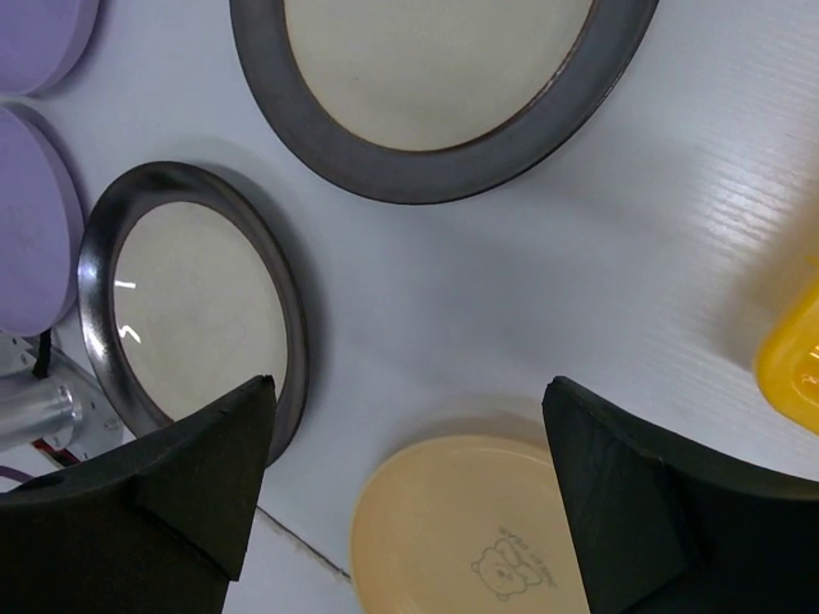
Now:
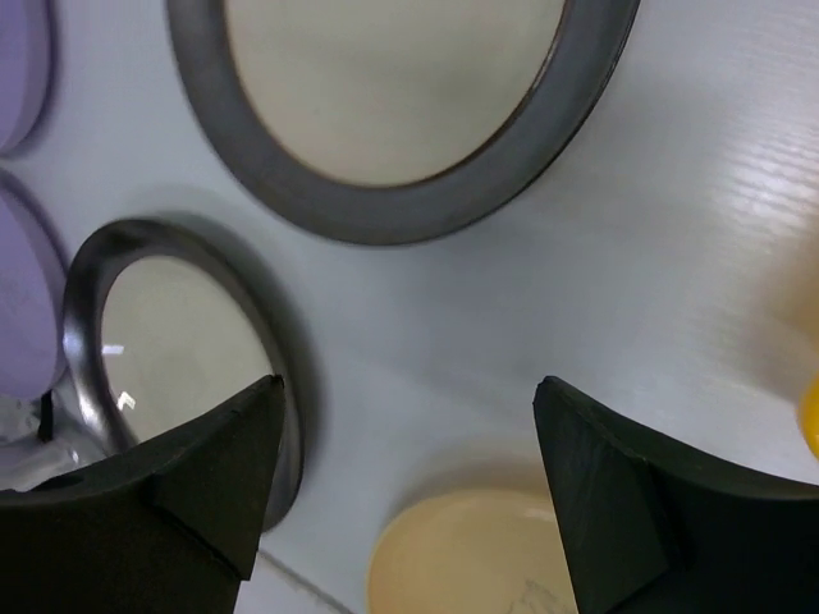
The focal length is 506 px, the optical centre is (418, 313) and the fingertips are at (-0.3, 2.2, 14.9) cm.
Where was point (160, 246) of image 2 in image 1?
[188, 192]
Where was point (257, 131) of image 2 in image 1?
[300, 91]
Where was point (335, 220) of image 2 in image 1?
[363, 178]
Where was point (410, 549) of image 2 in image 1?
[394, 493]
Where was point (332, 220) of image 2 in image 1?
[360, 177]
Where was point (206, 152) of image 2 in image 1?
[248, 106]
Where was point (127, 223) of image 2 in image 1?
[160, 166]
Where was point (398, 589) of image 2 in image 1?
[380, 532]
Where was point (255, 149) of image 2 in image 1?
[295, 107]
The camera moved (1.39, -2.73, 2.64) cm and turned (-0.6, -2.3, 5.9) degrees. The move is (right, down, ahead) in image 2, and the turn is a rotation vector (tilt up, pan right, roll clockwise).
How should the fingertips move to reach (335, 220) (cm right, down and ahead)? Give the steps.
Same point in image 1: (363, 178)
Lens distortion: small
With the camera's turn undone = (363, 178) rotated by (0.6, 2.3, -5.9) degrees = (369, 178)
Parallax in y = 178 - 220 = -42 px
Pixels from centre = 178 - 313 = -135 px
Depth = (focal length · move down - pixels from centre · move ahead) / parallax = (506 · (-2.73) - (-135) · 2.64) / (-42) = (-1381.38 - (-356.4)) / (-42) = -1024.98 / (-42) = 24.4 cm
Right of the camera = (x - centre x) · depth / focal length = (335 - 418) · 24.4 / 506 = -4.0 cm
Down from the camera = (y - centre y) · depth / focal length = (220 - 313) · 24.4 / 506 = -4.5 cm
From the fingertips = (right, down, depth) - fingertips = (-4.0, -4.5, 24.4) - (-0.3, 2.2, 14.9) = (-3.7, -6.7, 9.5) cm
Between the fingers? no
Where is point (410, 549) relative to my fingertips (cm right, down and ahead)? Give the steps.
Same point in image 1: (394, 493)
Lens distortion: small
With the camera's turn undone = (394, 493) rotated by (0.6, 2.3, -5.9) degrees = (433, 487)
Parallax in y = 487 - 549 = -62 px
Pixels from centre = 487 - 313 = 174 px
Depth = (focal length · move down - pixels from centre · move ahead) / parallax = (506 · (-2.73) - 174 · 2.64) / (-62) = (-1381.38 - 459.36) / (-62) = -1840.74 / (-62) = 29.7 cm
Right of the camera ≈ -0.5 cm
Down from the camera ≈ 14.0 cm
From the fingertips = (right, down, depth) - fingertips = (-0.5, 14.0, 29.7) - (-0.3, 2.2, 14.9) = (-0.2, 11.8, 14.8) cm
Between the fingers? no
